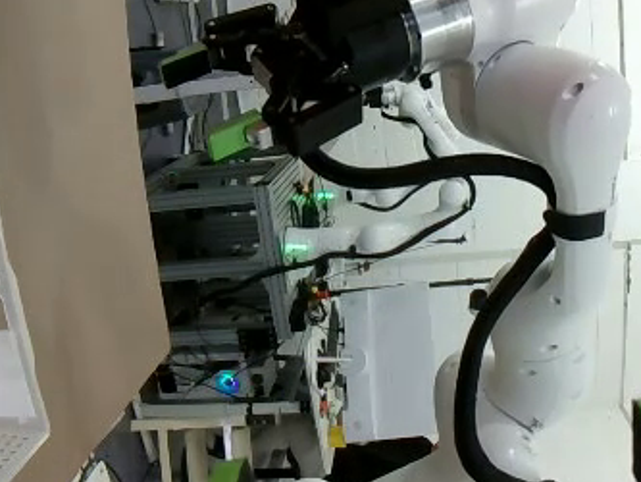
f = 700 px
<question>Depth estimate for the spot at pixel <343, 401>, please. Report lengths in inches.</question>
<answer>About 109.6 inches.</answer>
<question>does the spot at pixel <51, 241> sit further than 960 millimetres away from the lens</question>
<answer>No.</answer>
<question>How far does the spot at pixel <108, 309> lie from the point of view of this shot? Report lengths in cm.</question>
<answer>About 85.6 centimetres.</answer>
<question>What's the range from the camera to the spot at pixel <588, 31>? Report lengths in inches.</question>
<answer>About 138.5 inches.</answer>
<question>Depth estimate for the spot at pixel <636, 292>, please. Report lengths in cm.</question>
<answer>About 385.6 centimetres.</answer>
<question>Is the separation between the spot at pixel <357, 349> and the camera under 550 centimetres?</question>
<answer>Yes.</answer>
